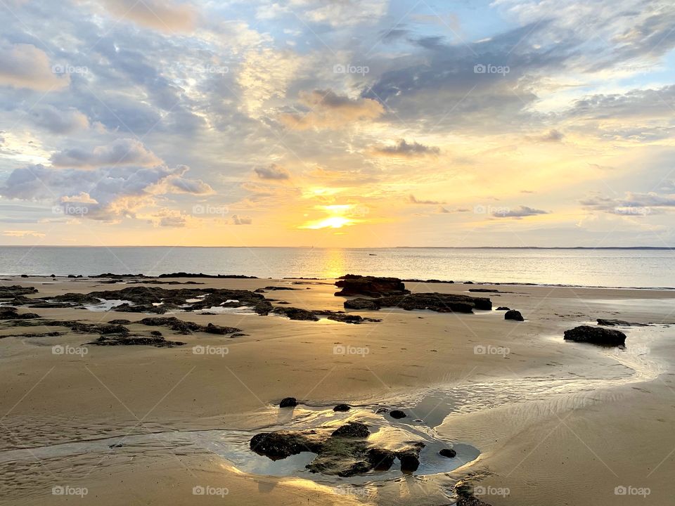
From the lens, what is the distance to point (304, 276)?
2933 inches

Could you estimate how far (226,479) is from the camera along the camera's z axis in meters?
5.77

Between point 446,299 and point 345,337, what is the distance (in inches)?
538

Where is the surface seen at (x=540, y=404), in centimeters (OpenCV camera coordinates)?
(468, 350, 918)

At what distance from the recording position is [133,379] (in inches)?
404

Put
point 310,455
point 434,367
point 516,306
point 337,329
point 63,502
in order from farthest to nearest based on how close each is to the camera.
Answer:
point 516,306 > point 337,329 > point 434,367 > point 310,455 > point 63,502

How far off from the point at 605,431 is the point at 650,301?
3449 centimetres

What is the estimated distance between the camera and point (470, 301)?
2780 cm

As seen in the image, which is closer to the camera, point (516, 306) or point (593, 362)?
point (593, 362)

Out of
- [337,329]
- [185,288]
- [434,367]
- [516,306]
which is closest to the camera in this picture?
[434,367]

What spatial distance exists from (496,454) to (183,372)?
8.07m

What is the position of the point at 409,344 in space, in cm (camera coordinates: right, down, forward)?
(280, 353, 1543)

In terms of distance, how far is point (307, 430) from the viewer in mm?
7465

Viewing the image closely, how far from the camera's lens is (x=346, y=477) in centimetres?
592

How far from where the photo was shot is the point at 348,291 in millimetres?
34469

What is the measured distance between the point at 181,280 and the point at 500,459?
170ft

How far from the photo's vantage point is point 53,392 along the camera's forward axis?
913 cm

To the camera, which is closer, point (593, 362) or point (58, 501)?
point (58, 501)

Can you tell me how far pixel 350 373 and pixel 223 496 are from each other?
20.3 feet

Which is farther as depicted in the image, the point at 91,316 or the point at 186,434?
the point at 91,316

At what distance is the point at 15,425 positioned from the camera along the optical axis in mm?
7492

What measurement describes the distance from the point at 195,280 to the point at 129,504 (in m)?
49.9

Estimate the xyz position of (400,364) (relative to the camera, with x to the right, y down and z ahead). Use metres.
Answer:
(1.96, 3.47, 12.39)
